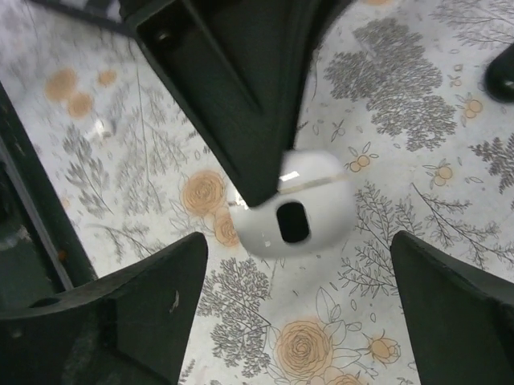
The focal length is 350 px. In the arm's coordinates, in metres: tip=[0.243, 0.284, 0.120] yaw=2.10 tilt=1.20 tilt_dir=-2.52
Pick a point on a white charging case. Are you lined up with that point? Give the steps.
White charging case: at (312, 202)
Where the gripper would land if lowered vertically: (298, 239)
Gap right in the picture ≈ 0.009 m
Gap up in the picture ≈ 0.012 m
Picture right, in the arm's axes = (cos(yaw), sin(yaw)) = (cos(2.10), sin(2.10)) = (-0.505, 0.863)
Picture up, in the arm's axes = (-sin(yaw), cos(yaw)) = (-0.863, -0.505)
Move = gap right · picture right + gap up · picture up = 0.009 · (-0.505, 0.863) + 0.012 · (-0.863, -0.505) = (-0.015, 0.002) m
Goal = tip + move = (0.243, 0.284) + (-0.015, 0.002) = (0.228, 0.286) m
Length of the move = √((-0.015)² + 0.002²) = 0.015 m
Lined up (within 0.02 m)? 0.015 < 0.02, so yes
